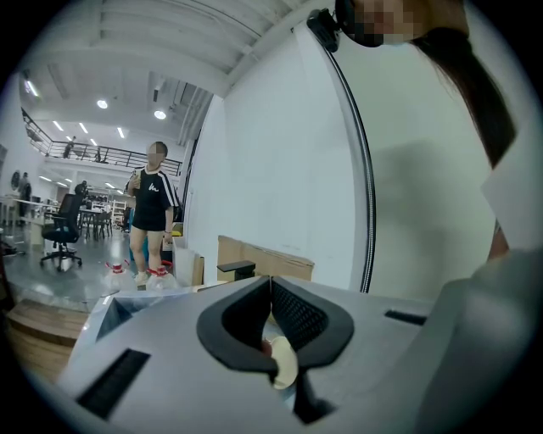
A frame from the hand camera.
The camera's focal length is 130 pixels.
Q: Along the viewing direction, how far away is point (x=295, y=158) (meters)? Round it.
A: 0.37
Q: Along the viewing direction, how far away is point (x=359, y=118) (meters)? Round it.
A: 0.40
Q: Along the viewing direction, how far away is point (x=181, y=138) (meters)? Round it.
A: 4.84
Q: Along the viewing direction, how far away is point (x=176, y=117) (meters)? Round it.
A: 3.77
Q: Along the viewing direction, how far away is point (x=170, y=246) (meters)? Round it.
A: 1.74
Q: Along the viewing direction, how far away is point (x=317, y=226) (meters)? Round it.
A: 0.29
